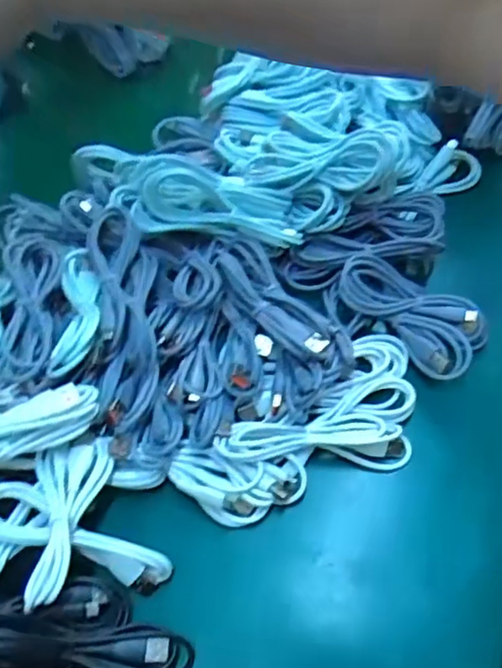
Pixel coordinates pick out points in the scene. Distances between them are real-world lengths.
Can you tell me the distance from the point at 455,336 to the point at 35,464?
0.286 m

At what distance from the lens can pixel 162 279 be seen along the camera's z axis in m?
0.459

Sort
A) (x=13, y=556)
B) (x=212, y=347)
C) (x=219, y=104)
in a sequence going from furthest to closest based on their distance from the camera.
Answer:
1. (x=219, y=104)
2. (x=212, y=347)
3. (x=13, y=556)

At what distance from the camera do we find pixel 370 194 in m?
0.462

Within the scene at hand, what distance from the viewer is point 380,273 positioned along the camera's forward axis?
1.427ft

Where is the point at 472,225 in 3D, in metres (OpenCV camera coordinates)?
(0.207, -0.095, 0.551)

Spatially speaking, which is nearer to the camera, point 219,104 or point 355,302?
point 355,302

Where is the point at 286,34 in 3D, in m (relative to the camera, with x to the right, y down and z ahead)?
(0.021, -0.149, 0.327)

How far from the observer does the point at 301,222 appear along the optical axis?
461 mm

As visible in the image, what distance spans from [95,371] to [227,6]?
21.7cm

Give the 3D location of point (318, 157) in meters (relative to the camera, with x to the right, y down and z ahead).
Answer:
(0.054, -0.127, 0.467)

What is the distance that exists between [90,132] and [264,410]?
0.468 m

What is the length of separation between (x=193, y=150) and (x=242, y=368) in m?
0.244

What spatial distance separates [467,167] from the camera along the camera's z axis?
522mm

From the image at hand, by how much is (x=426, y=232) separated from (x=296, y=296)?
0.108m

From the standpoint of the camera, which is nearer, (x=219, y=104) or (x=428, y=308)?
(x=428, y=308)

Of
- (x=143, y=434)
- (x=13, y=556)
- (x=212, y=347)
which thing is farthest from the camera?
(x=212, y=347)

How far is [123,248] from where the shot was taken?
17.13 inches

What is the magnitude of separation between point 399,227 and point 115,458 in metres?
0.268

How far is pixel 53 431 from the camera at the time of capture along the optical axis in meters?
0.358

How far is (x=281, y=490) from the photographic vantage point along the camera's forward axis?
0.368 metres

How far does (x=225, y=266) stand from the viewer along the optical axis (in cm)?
42.8

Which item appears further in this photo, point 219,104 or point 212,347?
point 219,104
